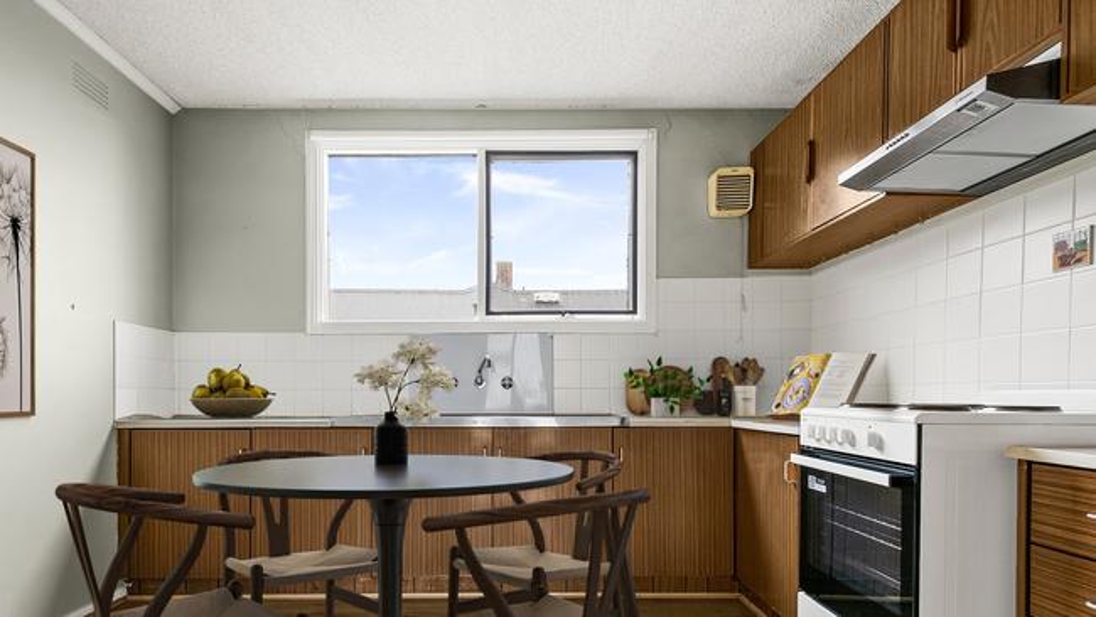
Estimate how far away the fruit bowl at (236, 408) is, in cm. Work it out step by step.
Edges: (190, 401), (271, 402)
True span ≈ 38.3 cm
Span in the image = √((271 - 190)² + (402 - 401)²) = 81 px
Focal length ≈ 980 px
Distance from the camera = focal length · true span / span in the image = 980 · 38.3 / 81 = 463.4 cm
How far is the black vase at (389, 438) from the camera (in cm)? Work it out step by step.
Edges: (391, 410), (391, 466)
True span ≈ 15.6 cm
Span in the image = 466 - 410 = 56 px
Distance from the camera = focal length · true span / span in the image = 980 · 15.6 / 56 = 273.0 cm
